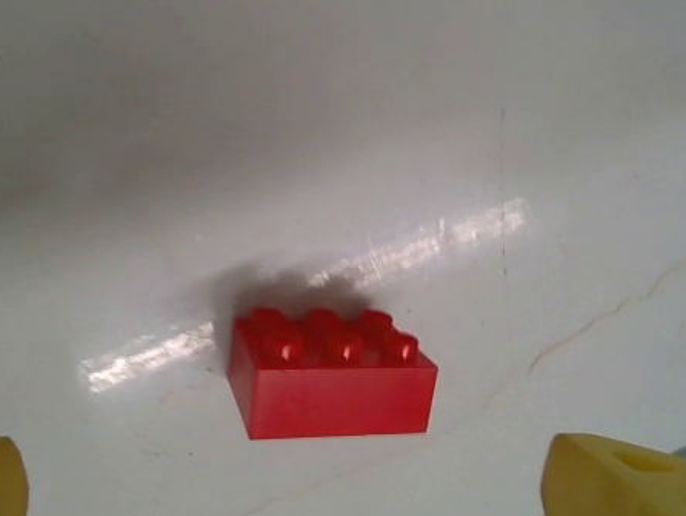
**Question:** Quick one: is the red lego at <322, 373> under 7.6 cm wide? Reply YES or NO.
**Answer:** YES

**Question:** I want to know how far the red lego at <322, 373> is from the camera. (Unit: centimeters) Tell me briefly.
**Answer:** In this image, the depth of the red lego at <322, 373> is roughly 14.5 cm.

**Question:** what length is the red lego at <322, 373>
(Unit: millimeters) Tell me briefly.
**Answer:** The longest measurement of the red lego at <322, 373> is around 54 mm.

